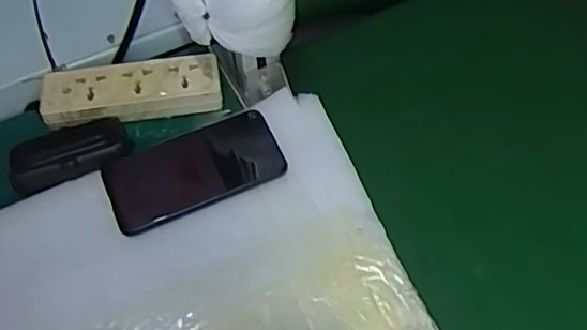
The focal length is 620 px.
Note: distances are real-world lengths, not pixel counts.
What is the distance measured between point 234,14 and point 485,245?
1.450ft

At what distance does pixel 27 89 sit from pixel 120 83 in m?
0.098

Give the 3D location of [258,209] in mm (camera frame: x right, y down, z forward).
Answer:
(-31, 39, 549)

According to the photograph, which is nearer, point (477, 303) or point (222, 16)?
point (222, 16)

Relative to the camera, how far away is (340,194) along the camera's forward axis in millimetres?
558

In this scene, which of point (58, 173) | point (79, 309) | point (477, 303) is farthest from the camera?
point (477, 303)

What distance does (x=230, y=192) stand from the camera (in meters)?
0.553

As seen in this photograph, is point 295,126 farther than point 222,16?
Yes

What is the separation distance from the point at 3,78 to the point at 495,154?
1.777 feet

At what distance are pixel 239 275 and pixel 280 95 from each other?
0.183m

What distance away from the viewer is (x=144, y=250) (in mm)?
534

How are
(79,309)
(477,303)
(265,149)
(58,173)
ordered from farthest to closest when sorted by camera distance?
1. (477,303)
2. (265,149)
3. (58,173)
4. (79,309)

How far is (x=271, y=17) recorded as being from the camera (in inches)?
20.11

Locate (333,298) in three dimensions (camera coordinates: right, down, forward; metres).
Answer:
(0.033, 0.109, 0.508)

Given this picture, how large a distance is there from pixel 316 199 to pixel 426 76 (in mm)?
233

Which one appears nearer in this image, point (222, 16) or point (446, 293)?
point (222, 16)

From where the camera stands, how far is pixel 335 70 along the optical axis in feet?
2.344

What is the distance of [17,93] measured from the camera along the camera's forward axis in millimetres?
626

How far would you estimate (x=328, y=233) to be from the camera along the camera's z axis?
1.772 feet

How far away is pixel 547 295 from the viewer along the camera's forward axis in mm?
746

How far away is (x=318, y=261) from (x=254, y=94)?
0.601ft

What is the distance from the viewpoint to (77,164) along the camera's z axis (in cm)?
56.8

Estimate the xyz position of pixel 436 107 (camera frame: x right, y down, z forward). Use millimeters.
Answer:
(164, -66, 713)
